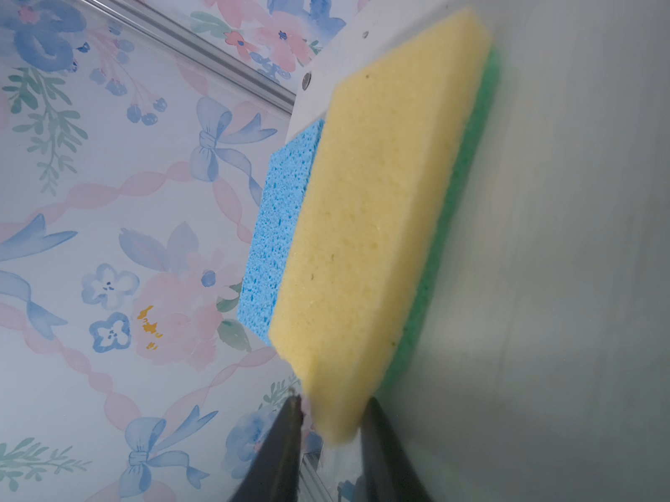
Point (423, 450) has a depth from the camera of 7.8 cm.
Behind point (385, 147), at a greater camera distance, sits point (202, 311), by 44.4 cm.
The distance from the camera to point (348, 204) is 10.4 cm.
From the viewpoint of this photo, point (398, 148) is 8.7 cm away.
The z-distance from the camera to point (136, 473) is 50.7 cm.
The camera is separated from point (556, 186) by 6.5 cm.
